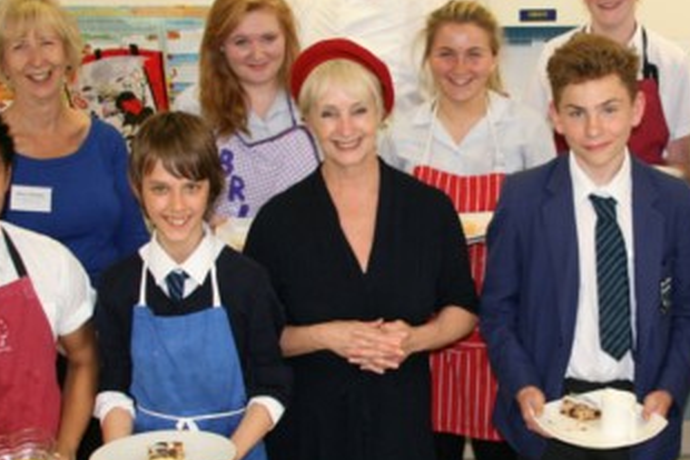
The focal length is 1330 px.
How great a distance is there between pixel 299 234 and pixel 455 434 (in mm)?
880

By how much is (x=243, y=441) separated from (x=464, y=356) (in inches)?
33.6

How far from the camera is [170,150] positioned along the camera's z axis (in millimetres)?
2517

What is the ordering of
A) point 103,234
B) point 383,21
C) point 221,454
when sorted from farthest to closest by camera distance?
point 383,21 → point 103,234 → point 221,454

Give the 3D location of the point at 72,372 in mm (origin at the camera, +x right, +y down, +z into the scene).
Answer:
(-518, 274, 2626)

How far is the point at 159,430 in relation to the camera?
8.45 feet

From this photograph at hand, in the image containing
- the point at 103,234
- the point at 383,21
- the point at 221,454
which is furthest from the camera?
the point at 383,21

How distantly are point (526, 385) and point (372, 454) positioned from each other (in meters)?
0.34

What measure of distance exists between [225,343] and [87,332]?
27 centimetres

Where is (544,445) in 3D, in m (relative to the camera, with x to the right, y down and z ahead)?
(0.41, 0.45, 2.71)

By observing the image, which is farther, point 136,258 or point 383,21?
point 383,21

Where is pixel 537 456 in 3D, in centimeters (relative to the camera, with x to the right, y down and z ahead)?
(40, 47, 272)

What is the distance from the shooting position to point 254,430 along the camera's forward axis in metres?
2.51

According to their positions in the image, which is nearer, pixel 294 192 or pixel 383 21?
pixel 294 192

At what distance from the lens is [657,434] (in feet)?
8.63

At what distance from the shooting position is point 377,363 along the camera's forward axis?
2.59m

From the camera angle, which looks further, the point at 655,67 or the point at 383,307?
the point at 655,67

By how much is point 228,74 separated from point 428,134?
0.50 metres

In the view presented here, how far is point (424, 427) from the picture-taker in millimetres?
2738

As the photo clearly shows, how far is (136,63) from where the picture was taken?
453cm

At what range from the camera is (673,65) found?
136 inches

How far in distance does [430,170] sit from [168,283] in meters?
0.89

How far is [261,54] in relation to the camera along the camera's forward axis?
3.13 metres
